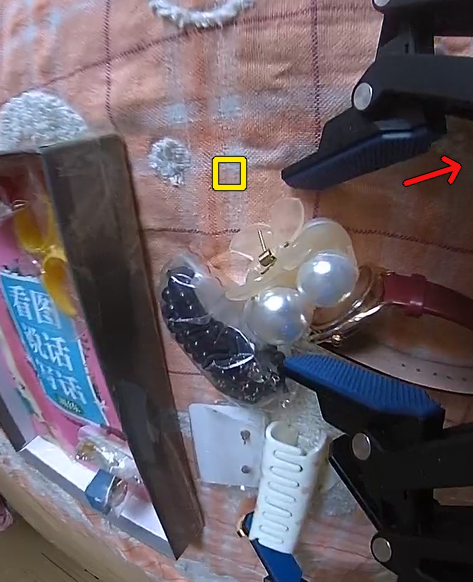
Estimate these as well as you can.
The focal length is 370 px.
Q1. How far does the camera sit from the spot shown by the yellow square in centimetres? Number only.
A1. 12.9

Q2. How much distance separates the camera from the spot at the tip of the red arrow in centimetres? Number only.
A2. 9.3

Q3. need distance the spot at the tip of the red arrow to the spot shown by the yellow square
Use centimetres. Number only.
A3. 7.9

